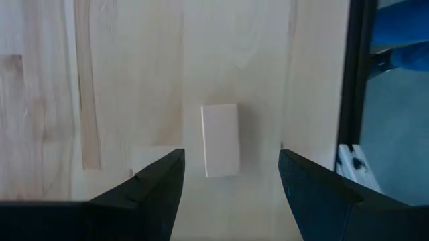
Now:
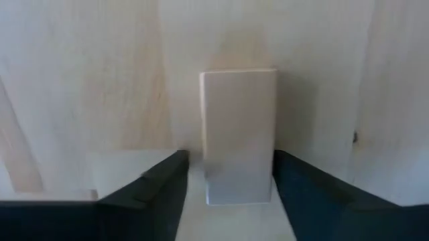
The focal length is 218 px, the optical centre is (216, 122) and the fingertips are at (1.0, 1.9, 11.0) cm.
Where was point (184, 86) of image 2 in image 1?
[192, 113]
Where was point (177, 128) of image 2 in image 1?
[187, 135]
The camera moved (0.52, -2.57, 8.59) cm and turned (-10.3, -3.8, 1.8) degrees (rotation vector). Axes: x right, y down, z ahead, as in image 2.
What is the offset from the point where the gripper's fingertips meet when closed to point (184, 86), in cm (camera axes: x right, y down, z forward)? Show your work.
Same point in image 1: (192, 113)
Lens distortion: small
Without the rotation = (192, 113) rotated by (10.3, 3.8, -1.8) degrees = (205, 74)
Disparity in x = 205 - 184 = 21 px
Pixels from centre = 205 - 216 = -11 px
Depth = (focal length * move right - pixels from centre * move ahead) / disparity = (218 * 0.52 - (-11) * 8.59) / 21 = (113.36 - (-94.49)) / 21 = 207.85 / 21 = 9.9 cm
Right of the camera = (x - centre x) * depth / focal length = (184 - 216) * 9.9 / 218 = -1.5 cm
Down from the camera = (y - centre y) * depth / focal length = (86 - 122) * 9.9 / 218 = -1.6 cm
From the fingertips = (right, down, depth) - fingertips = (-1.5, -1.6, 9.9) - (1.0, 1.9, 11.0) = (-2.5, -3.5, -1.1) cm
Is that point where the fingertips would close? no
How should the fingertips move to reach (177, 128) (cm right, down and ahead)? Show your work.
Same point in image 1: (187, 135)
Lens distortion: small
Without the rotation = (187, 135) rotated by (10.3, 3.8, -1.8) degrees = (201, 96)
Disparity in y = 96 - 128 = -32 px
Pixels from centre = 96 - 122 = -26 px
Depth = (focal length * move down - pixels from centre * move ahead) / disparity = (218 * (-2.57) - (-26) * 8.59) / (-32) = (-560.26 - (-223.34)) / (-32) = -336.92 / (-32) = 10.5 cm
Right of the camera = (x - centre x) * depth / focal length = (177 - 216) * 10.5 / 218 = -1.9 cm
Down from the camera = (y - centre y) * depth / focal length = (128 - 122) * 10.5 / 218 = 0.3 cm
From the fingertips = (right, down, depth) - fingertips = (-1.9, 0.3, 10.5) - (1.0, 1.9, 11.0) = (-2.9, -1.6, -0.5) cm
Is that point where the fingertips would close? maybe
